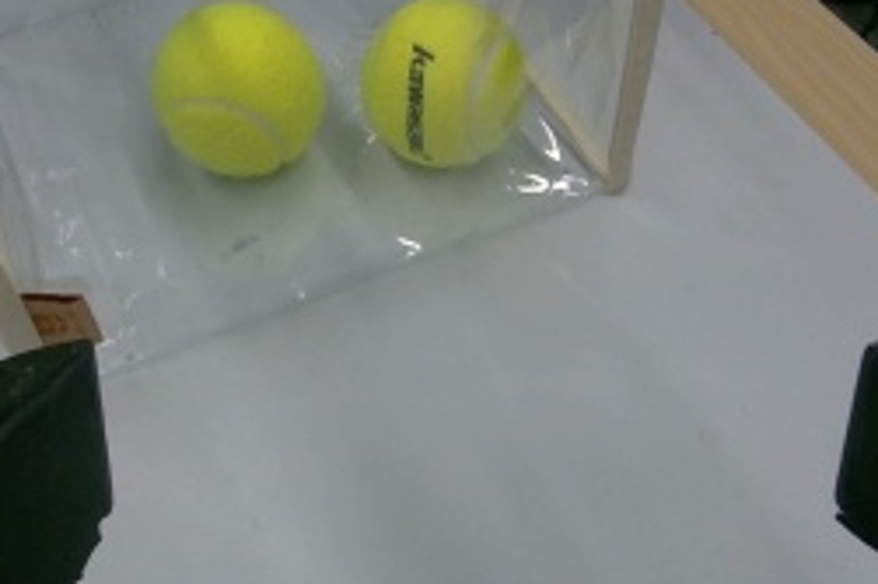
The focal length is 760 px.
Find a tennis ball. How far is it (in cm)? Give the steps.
Position in the image: (236, 68)
Edges: (175, 27), (301, 153)
Span in the image = √((301 - 175)² + (153 - 27)²) = 178 px
True span ≈ 6.4 cm
Distance = focal length · true span / span in the image = 760 · 6.4 / 178 = 27.3 cm
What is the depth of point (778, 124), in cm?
35.4
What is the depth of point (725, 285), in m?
0.306
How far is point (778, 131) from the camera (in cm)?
35.2
